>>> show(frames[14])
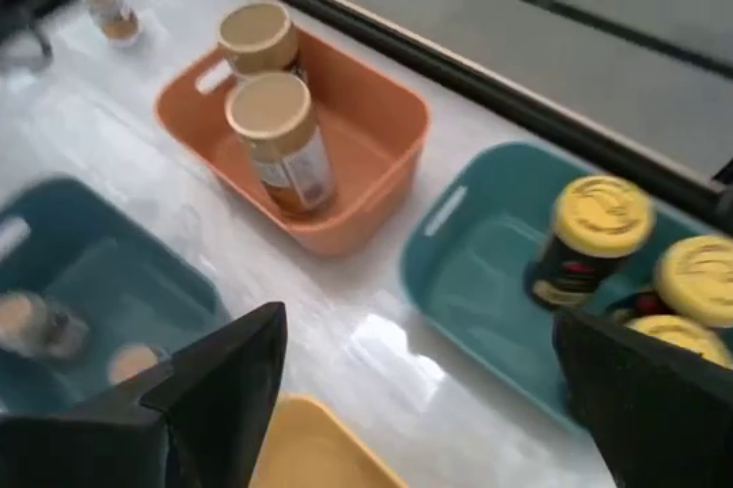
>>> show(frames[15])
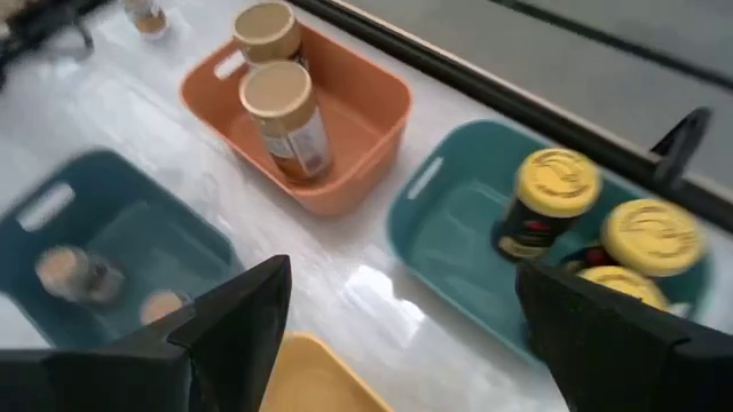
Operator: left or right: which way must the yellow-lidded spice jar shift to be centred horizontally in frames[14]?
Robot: Left
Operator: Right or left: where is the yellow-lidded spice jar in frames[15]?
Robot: Right
